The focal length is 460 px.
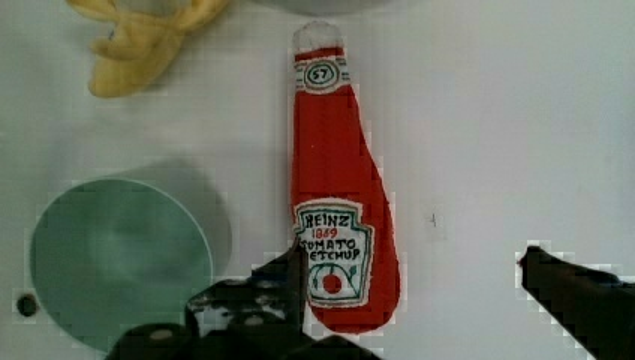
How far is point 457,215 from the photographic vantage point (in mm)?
346

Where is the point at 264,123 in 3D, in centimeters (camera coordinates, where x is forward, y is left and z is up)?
(35.5, 4.6, 3.9)

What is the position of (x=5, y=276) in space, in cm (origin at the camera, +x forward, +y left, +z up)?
(33.6, 23.3, -7.4)

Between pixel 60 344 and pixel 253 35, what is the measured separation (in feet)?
0.88

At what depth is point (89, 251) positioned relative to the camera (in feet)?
1.12

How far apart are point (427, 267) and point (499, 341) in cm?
7.2

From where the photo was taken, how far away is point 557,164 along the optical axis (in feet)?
1.16

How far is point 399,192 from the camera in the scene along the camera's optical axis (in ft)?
1.13

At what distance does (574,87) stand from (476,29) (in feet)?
0.29

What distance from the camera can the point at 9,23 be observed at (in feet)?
1.16

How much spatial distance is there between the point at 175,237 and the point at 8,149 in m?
0.14

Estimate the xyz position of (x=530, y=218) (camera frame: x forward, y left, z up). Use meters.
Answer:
(0.348, -0.155, -0.032)

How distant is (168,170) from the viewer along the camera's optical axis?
0.35 metres

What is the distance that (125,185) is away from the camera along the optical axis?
337 mm

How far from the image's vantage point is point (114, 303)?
336 mm

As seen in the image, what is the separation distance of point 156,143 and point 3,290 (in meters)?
0.15

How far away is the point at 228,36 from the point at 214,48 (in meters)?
0.01

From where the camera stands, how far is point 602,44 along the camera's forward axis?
367mm
